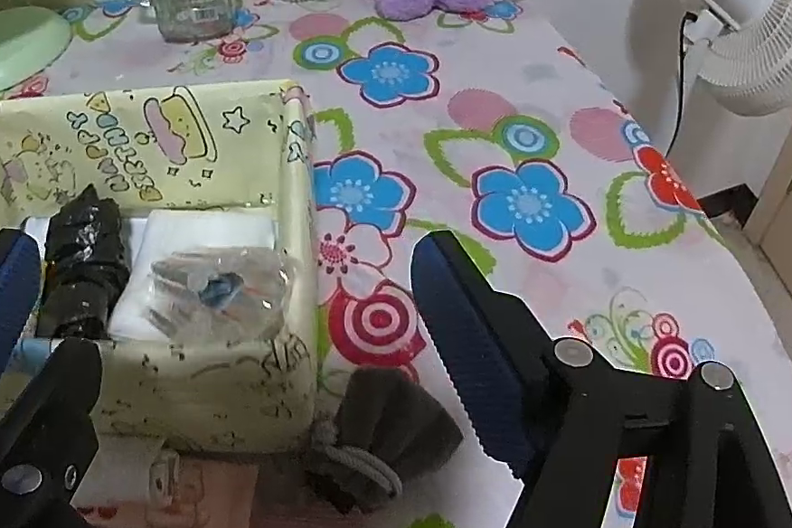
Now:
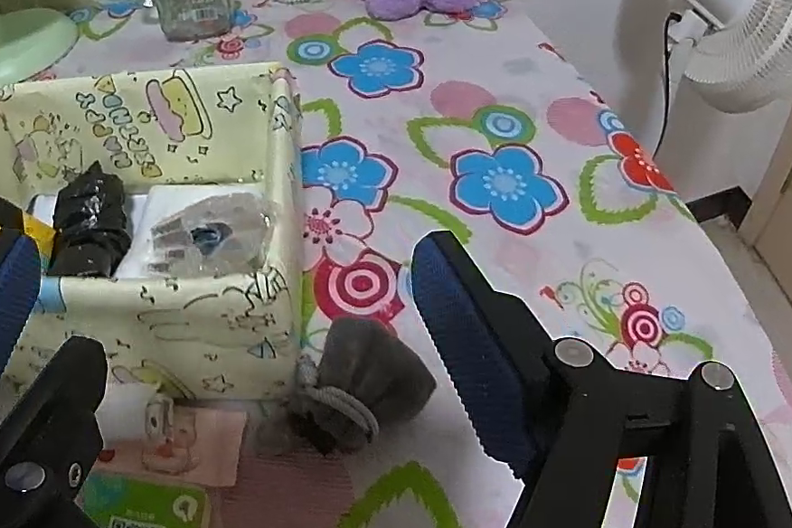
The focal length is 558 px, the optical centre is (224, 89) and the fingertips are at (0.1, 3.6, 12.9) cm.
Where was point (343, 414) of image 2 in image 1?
[364, 476]
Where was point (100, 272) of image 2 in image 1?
[96, 317]
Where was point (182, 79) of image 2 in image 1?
[183, 97]
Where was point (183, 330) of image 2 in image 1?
[190, 391]
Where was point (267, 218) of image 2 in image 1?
[284, 274]
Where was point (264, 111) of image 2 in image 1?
[274, 133]
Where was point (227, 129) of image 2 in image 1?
[233, 152]
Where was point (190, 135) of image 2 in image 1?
[192, 157]
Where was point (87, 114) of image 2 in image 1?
[79, 135]
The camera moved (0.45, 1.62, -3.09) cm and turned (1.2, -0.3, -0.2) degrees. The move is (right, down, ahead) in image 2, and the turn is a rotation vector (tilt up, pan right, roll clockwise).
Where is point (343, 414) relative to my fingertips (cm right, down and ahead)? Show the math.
Match in image 1: (364, 476)
Lens distortion: too large to triangulate
Estimated depth ≈ 19.2 cm
Right of the camera ≈ 4.8 cm
Down from the camera ≈ 13.0 cm
From the fingertips = (right, down, depth) − fingertips = (4.8, 13.0, 19.2) − (0.1, 3.6, 12.9) = (4.7, 9.4, 6.3) cm
Between the fingers? no
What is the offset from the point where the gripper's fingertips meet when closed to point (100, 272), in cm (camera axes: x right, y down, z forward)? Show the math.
Match in image 1: (96, 317)
Lens distortion: too large to triangulate
Estimated depth ≈ 26.5 cm
Right of the camera ≈ -6.2 cm
Down from the camera ≈ 9.2 cm
From the fingertips = (right, down, depth) − fingertips = (-6.2, 9.2, 26.5) − (0.1, 3.6, 12.9) = (-6.3, 5.6, 13.6) cm
Between the fingers? no
